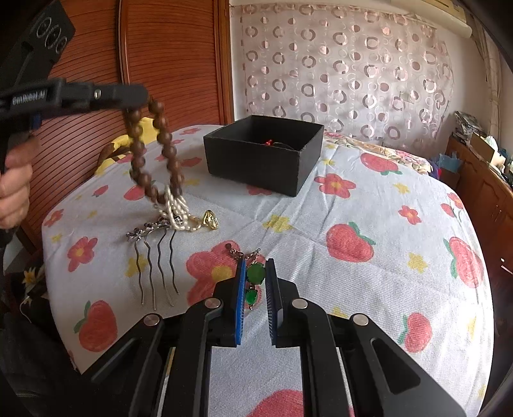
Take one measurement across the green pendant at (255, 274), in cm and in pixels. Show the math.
Actual span: about 1.3 cm
Edge pixels: (255, 262), (255, 284)
Span in pixels = 284 - 262 = 22 px
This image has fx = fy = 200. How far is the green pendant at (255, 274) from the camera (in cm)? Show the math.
Distance = focal length * actual span / span in pixels = 200 * 1.3 / 22 = 11.8 cm
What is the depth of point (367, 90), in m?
1.384
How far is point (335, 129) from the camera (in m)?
1.810
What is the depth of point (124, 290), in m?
0.133
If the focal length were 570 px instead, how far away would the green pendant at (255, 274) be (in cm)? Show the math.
Distance = focal length * actual span / span in pixels = 570 * 1.3 / 22 = 33.7 cm
